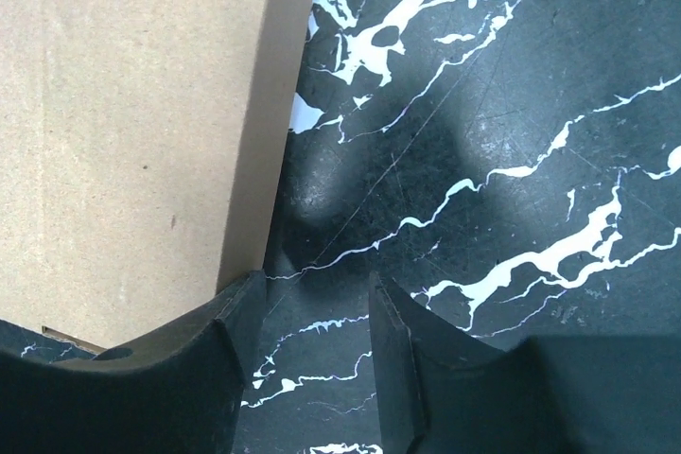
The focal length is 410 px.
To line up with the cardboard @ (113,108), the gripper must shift left.
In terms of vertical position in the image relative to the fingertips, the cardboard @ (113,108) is further up.
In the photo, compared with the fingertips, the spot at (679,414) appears lower.
